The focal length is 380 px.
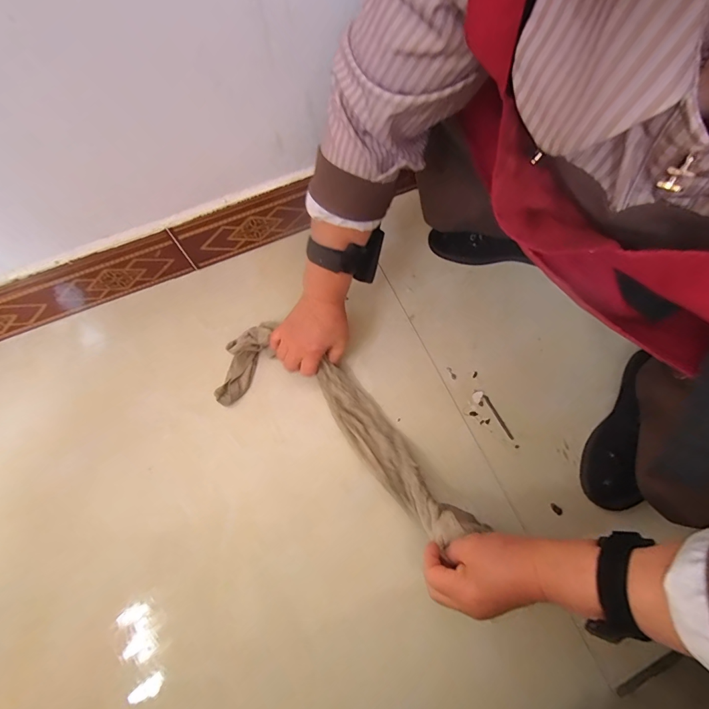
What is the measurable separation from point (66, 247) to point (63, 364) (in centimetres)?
18.7

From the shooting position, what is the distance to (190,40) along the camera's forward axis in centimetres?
34.4

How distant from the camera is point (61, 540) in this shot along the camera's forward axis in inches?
19.43

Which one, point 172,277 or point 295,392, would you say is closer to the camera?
point 295,392

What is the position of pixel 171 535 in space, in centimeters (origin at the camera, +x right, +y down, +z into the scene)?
(-23.4, 23.0, 48.7)

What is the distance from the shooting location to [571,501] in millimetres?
483

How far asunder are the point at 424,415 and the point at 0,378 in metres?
0.639

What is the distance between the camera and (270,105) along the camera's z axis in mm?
464

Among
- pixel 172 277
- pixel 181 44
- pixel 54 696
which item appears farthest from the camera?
pixel 172 277

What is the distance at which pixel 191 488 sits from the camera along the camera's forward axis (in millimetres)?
503

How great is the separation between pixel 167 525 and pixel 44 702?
210mm

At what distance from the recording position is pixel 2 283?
51.4 centimetres

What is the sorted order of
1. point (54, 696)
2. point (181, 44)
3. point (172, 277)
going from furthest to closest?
1. point (172, 277)
2. point (54, 696)
3. point (181, 44)

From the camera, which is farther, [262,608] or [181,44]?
[262,608]

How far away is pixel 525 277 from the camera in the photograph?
1.938 ft

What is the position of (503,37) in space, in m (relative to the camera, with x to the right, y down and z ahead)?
(0.075, -0.160, 0.193)

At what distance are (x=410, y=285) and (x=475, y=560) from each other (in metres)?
0.399

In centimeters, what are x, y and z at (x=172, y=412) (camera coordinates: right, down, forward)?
(-25.9, 8.2, 54.3)

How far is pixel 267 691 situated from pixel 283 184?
64.4 centimetres

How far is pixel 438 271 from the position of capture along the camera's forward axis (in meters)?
0.618

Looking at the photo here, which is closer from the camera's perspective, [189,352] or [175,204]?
[175,204]

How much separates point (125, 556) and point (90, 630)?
0.271 ft

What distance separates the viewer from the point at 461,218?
0.547m
